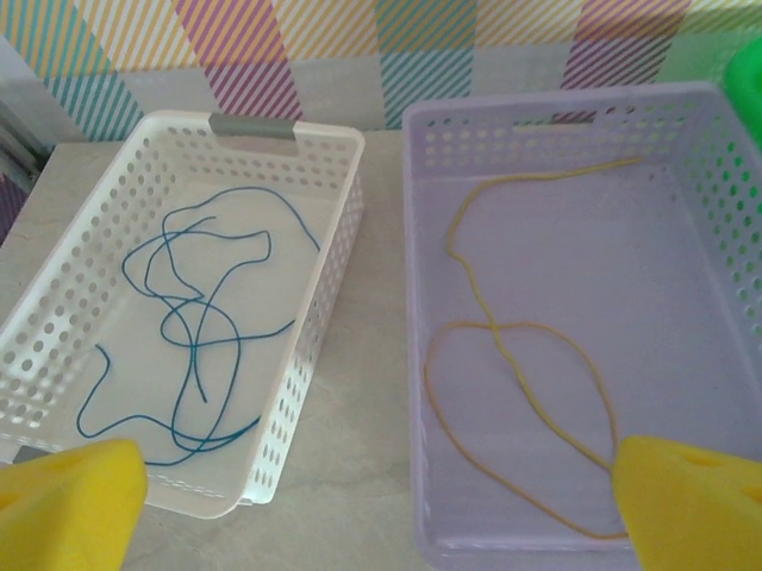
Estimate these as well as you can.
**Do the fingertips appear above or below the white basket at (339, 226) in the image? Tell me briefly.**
The fingertips appear below the white basket at (339, 226) in the image.

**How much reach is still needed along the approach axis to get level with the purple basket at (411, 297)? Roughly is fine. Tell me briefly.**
About 20 cm along the axis.

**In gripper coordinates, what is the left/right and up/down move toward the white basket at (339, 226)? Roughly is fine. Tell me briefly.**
Shift 3 cm left and 4 cm down.

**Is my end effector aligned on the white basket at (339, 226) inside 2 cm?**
No.

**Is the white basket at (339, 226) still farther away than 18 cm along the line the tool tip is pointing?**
Yes.

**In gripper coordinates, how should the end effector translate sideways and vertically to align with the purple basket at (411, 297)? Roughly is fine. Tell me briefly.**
Move the gripper 2 cm right and 7 cm down.

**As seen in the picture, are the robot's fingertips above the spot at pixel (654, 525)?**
Yes.

